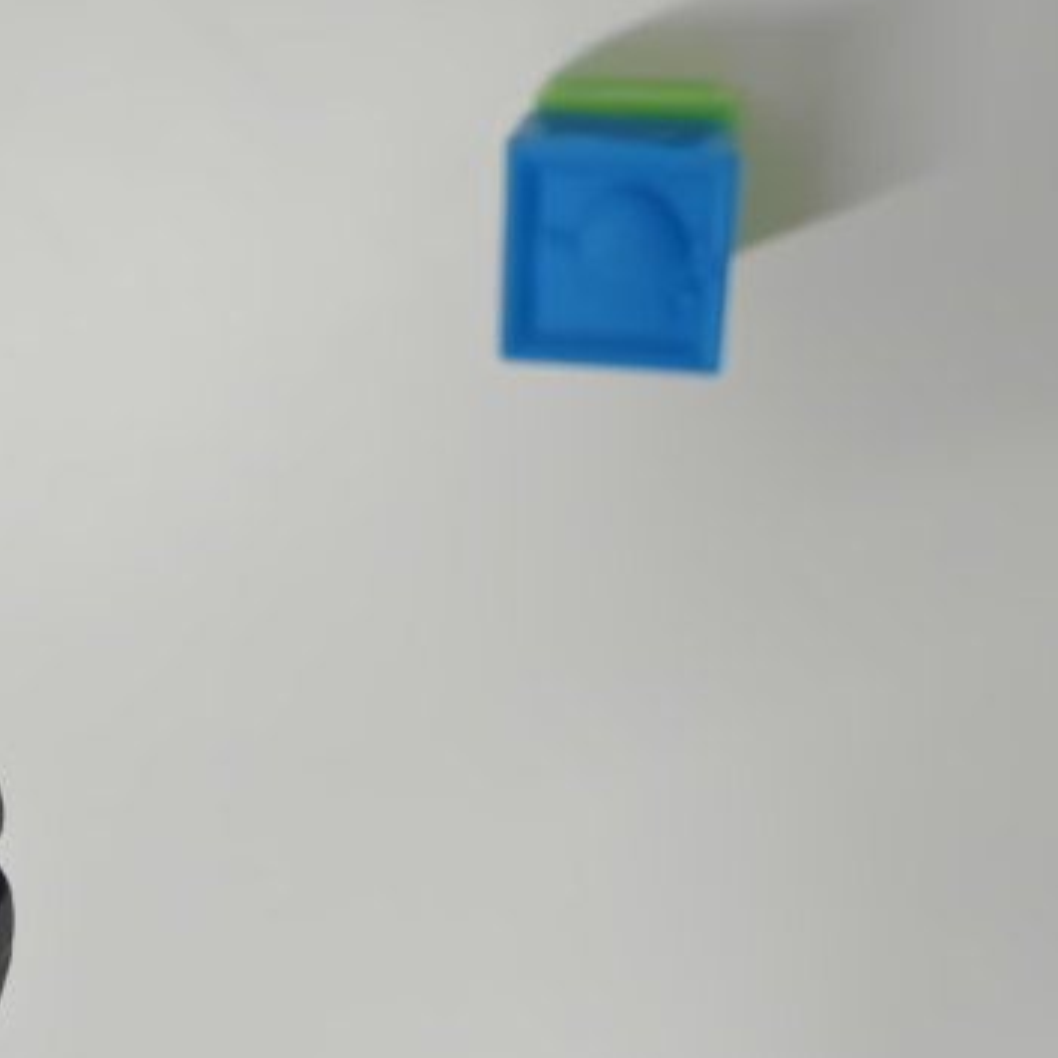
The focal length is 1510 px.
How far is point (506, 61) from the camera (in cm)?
44.3
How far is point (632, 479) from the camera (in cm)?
47.9
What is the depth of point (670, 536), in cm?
48.5
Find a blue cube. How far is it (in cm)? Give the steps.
Location: (623, 204)
Opposite edges: (507, 234), (730, 248)
Apparent span = sqrt((730 - 507)**2 + (248 - 234)**2) = 223 px
Physical span ~ 5.2 cm
Depth = focal length * physical span / apparent span = 1510 * 5.2 / 223 = 35.2 cm
